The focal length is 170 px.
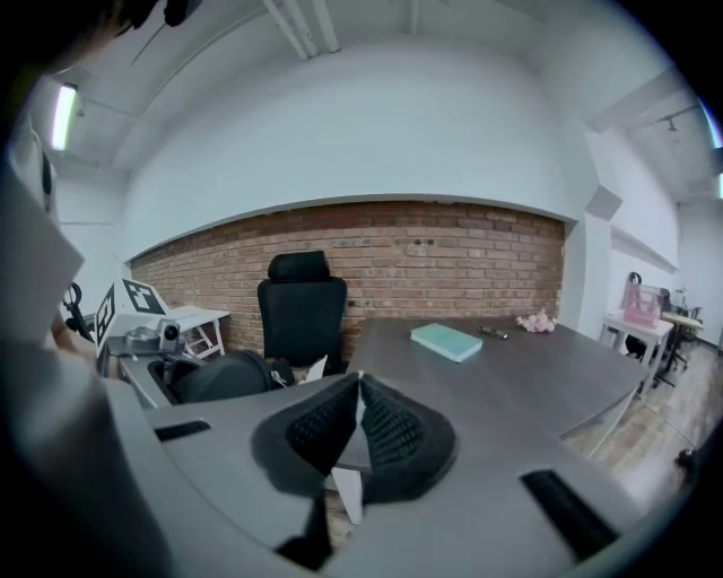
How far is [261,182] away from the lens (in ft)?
2.705

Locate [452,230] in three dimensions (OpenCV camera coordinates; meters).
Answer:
(0.500, -0.329, 0.867)

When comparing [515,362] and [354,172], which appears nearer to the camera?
[515,362]

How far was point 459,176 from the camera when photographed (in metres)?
0.699

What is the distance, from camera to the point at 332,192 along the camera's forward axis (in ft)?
2.585

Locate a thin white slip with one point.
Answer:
(346, 492)

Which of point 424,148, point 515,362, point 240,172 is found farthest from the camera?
point 240,172

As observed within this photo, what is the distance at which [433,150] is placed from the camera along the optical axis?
0.693 m

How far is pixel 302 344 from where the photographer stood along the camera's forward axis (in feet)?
2.828

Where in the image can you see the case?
[220, 379]

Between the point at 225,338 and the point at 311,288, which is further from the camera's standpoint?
the point at 225,338

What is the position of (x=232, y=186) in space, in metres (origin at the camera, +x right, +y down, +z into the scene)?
(-0.865, -0.674, 0.853)

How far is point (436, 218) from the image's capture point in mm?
868

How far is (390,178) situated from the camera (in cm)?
74.5

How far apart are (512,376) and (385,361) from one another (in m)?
0.414

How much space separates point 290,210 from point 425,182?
79.0cm

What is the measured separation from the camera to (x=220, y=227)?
3.399 feet

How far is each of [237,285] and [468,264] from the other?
1.544 meters

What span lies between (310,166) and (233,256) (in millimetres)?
837
